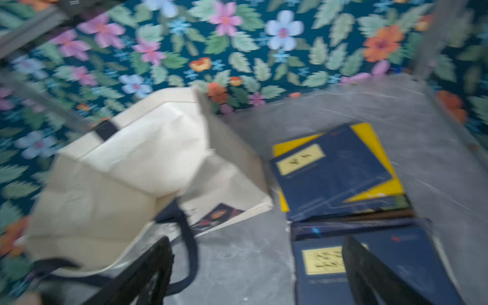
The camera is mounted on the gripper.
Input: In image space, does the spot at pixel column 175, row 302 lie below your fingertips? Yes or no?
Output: Yes.
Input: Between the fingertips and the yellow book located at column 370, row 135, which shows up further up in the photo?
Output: The yellow book located at column 370, row 135.
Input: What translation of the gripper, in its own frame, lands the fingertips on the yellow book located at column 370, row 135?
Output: Right by 23.5 centimetres, then down by 4.2 centimetres, then forward by 25.7 centimetres.
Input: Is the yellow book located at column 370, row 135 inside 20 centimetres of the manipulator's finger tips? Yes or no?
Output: No.
